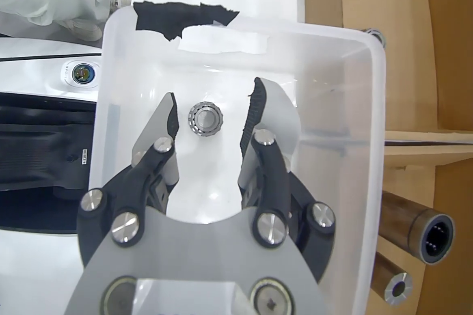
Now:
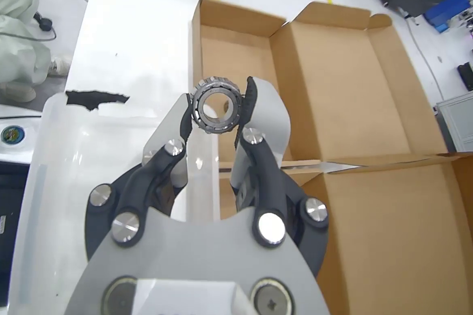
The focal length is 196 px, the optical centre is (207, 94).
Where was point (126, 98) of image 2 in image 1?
[234, 14]
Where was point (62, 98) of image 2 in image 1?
[129, 17]
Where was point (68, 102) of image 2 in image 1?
[138, 26]
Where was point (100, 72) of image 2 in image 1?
out of view
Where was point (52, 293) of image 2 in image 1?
hidden
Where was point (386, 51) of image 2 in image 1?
out of view
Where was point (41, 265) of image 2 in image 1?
hidden
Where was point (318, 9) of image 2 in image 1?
out of view
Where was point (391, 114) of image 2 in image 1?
out of view
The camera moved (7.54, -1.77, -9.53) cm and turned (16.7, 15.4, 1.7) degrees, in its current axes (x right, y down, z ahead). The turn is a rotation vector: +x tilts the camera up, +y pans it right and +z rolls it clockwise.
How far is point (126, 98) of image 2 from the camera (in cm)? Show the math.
Same point in image 1: (234, 14)
Lens distortion: small
Corrected for the turn = (234, 14) rotated by (-16.7, -15.4, -1.7) degrees = (179, 75)
Shift in x = 179 − 126 = 53 px
Pixels from centre = 179 − 207 = -28 px
Depth = (focal length × move right − pixels from centre × move ahead) / shift = (196 × 7.54 − (-28) × (-9.53)) / 53 = (1477.84 − 266.84) / 53 = 1211 / 53 = 22.8 cm
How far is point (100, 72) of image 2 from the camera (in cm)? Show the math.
Same point in image 1: out of view, so can't triangulate
Estimated depth ≈ 33.0 cm
